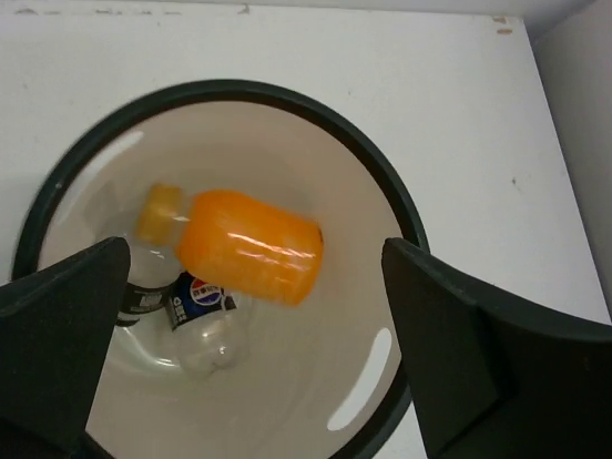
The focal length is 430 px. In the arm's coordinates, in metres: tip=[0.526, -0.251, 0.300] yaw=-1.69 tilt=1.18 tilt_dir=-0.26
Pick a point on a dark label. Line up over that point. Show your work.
Dark label: pixel (193, 298)
Where the gripper would land: (196, 279)
Offset right in the image ~ 0.012 m
Offset up in the image ~ -0.008 m
Image right, in the arm's axes = (cos(yaw), sin(yaw)) = (cos(-1.69), sin(-1.69)) = (-0.119, -0.993)
Image up, in the arm's axes = (-sin(yaw), cos(yaw)) = (0.993, -0.119)
Move = offset right * image right + offset up * image up = 0.012 * (-0.119, -0.993) + (-0.008) * (0.993, -0.119) = (-0.009, -0.011) m
Goal = tip + move = (0.526, -0.251) + (-0.009, -0.011) = (0.517, -0.262) m
Length of the move = sqrt((-0.009)**2 + (-0.011)**2) = 0.014 m
Lined up already (within 0.02 m)? 0.014 < 0.02, so yes
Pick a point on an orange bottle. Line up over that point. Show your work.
Orange bottle: pixel (235, 242)
Where the gripper would land: (196, 279)
Offset right in the image ~ 0.020 m
Offset up in the image ~ 0.021 m
Image right, in the arm's axes = (cos(yaw), sin(yaw)) = (cos(-1.69), sin(-1.69)) = (-0.119, -0.993)
Image up, in the arm's axes = (-sin(yaw), cos(yaw)) = (0.993, -0.119)
Move = offset right * image right + offset up * image up = 0.020 * (-0.119, -0.993) + 0.021 * (0.993, -0.119) = (0.018, -0.022) m
Goal = tip + move = (0.526, -0.251) + (0.018, -0.022) = (0.544, -0.273) m
Length of the move = sqrt(0.018**2 + (-0.022)**2) = 0.028 m
Lined up already (within 0.02 m)? 0.028 >= 0.02, so no
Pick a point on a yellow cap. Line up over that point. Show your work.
Yellow cap: pixel (161, 210)
Where the gripper would land: (196, 279)
Offset right in the image ~ -0.025 m
Offset up in the image ~ 0.040 m
Image right, in the arm's axes = (cos(yaw), sin(yaw)) = (cos(-1.69), sin(-1.69)) = (-0.119, -0.993)
Image up, in the arm's axes = (-sin(yaw), cos(yaw)) = (0.993, -0.119)
Move = offset right * image right + offset up * image up = -0.025 * (-0.119, -0.993) + 0.040 * (0.993, -0.119) = (0.043, 0.020) m
Goal = tip + move = (0.526, -0.251) + (0.043, 0.020) = (0.569, -0.231) m
Length of the move = sqrt(0.043**2 + 0.020**2) = 0.047 m
Lined up already (within 0.02 m)? 0.047 >= 0.02, so no
